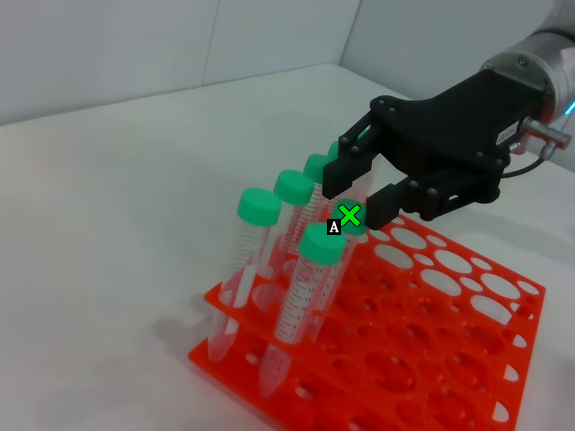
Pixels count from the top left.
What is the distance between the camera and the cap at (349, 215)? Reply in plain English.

The distance between the lens and the cap at (349, 215) is 28.9 cm.

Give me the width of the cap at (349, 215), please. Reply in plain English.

The true width of the cap at (349, 215) is 1.8 cm.

